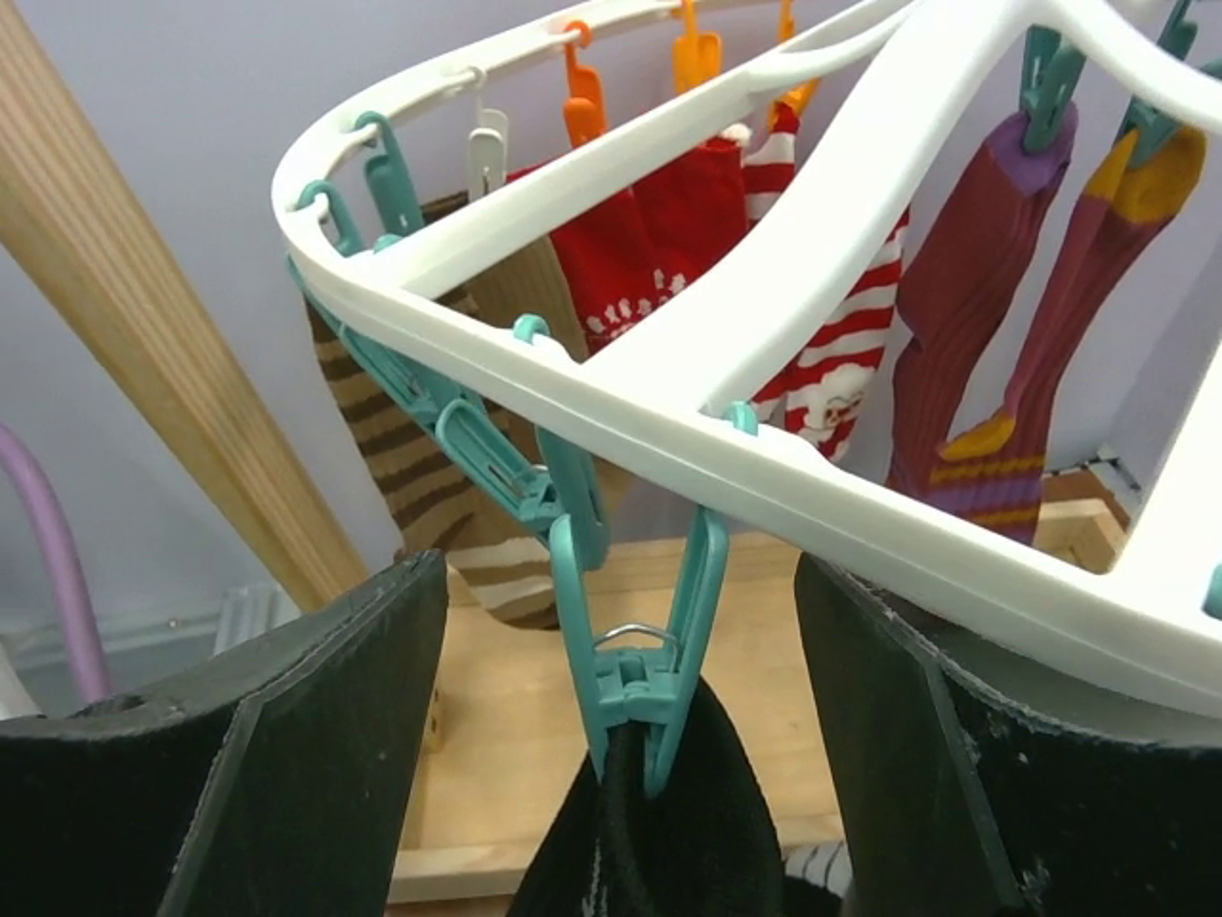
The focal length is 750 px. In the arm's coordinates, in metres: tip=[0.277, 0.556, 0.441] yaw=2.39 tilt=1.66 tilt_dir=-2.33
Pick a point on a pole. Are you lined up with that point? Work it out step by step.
Pole: at (153, 344)
Spot straight below the gripper: (619, 560)
Error right in the image ≈ -0.162 m
Error up in the image ≈ 0.118 m
Image right, in the arm's axes = (cos(yaw), sin(yaw)) = (cos(2.39), sin(2.39)) = (-0.731, 0.683)
Image up, in the arm's axes = (-sin(yaw), cos(yaw)) = (-0.683, -0.731)
Move = error right × image right + error up × image up = -0.162 × (-0.731, 0.683) + 0.118 × (-0.683, -0.731) = (0.038, -0.197) m
New position = tip + move = (0.277, 0.556) + (0.038, -0.197) = (0.315, 0.359) m
Length of the move = √(0.038² + (-0.197)²) = 0.201 m
Lined up (within 0.02 m)? 0.201 ≥ 0.02, so no
